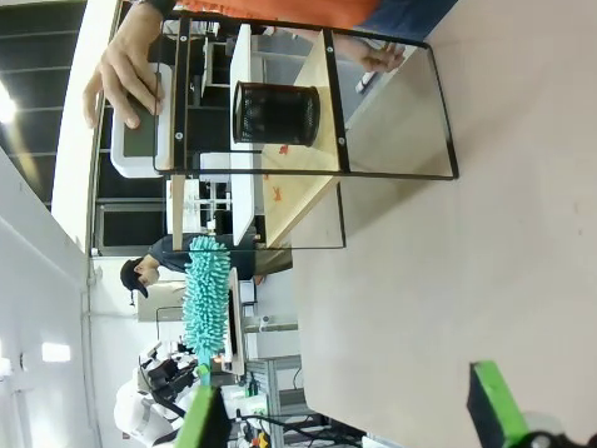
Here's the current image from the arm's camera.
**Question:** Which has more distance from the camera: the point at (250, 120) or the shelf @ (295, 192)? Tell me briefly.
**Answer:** Of the shelf @ (295, 192) and the point at (250, 120), the camera is farther from the shelf @ (295, 192).

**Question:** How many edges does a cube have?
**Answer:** A cube has twelve edges.

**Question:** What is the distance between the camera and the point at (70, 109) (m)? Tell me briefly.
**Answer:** The point at (70, 109) lies at roughly 4.86 metres from the camera.

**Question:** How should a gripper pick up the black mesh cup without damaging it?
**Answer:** Grip it gently around its sides so that the thin mesh doesn't bend.

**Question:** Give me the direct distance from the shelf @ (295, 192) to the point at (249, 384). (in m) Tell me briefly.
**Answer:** The straight-line distance between the shelf @ (295, 192) and the point at (249, 384) is 2.26 metres.

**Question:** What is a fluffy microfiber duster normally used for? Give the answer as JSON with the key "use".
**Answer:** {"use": "wiping dust off surfaces"}

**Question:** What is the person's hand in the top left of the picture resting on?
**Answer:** It is resting on a white object with rounded corners and a dark panel.

